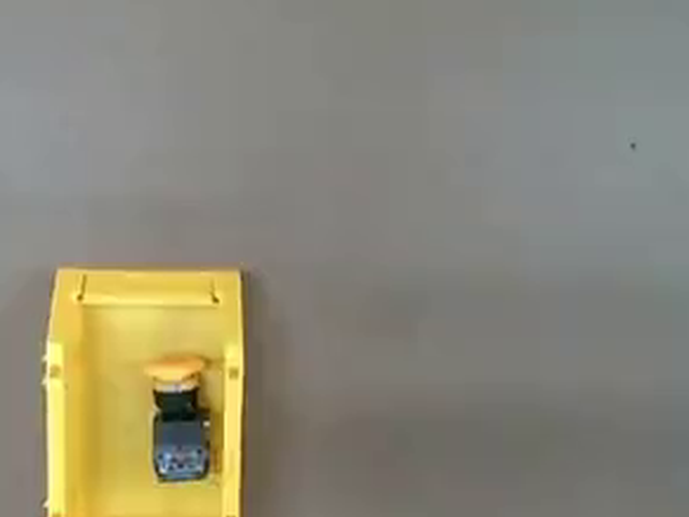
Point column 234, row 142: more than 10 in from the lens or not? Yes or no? yes
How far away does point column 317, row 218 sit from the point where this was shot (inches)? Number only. 23.5
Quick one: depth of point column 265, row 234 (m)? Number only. 0.592
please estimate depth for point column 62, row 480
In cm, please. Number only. 51.7
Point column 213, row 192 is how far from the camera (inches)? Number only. 23.0
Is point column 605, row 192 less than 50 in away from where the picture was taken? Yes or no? yes
